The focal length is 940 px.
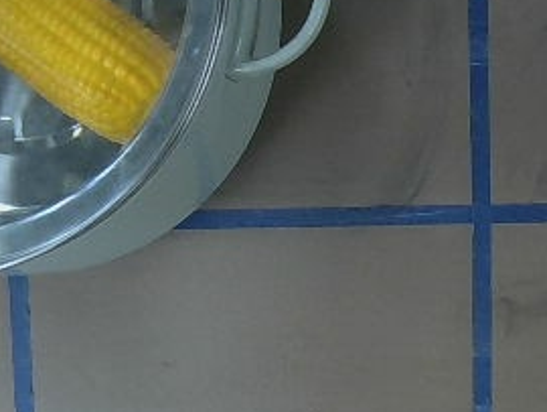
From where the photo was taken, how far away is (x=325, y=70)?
487 millimetres

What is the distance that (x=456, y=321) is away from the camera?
47.8 cm

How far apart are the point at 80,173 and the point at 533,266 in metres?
0.227

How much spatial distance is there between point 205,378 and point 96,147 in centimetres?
13.6

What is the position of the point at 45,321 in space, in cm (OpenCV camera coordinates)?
(-11.8, 6.1, 51.2)

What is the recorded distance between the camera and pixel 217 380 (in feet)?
1.634

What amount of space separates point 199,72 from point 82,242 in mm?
93

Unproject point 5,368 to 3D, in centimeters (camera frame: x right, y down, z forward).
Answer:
(-14.0, 8.6, 51.6)

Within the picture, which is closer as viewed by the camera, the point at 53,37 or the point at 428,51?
the point at 53,37

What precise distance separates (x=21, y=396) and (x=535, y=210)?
0.946 feet

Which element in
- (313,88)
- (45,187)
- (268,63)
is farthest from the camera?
(313,88)

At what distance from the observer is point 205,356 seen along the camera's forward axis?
0.499 meters

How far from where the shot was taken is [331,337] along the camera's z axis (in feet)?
1.603

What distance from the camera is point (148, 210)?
402 mm

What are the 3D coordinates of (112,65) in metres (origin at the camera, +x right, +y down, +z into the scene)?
(-0.065, -0.057, 0.408)

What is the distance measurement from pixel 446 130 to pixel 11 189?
8.31 inches

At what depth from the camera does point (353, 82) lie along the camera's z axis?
0.484 metres

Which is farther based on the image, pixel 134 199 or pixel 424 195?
pixel 424 195

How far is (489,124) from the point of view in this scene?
0.474 metres

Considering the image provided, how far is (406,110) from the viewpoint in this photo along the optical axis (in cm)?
48.0

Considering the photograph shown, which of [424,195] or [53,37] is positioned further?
[424,195]

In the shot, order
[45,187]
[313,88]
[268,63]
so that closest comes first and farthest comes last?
[268,63] < [45,187] < [313,88]

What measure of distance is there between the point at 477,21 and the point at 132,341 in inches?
9.59
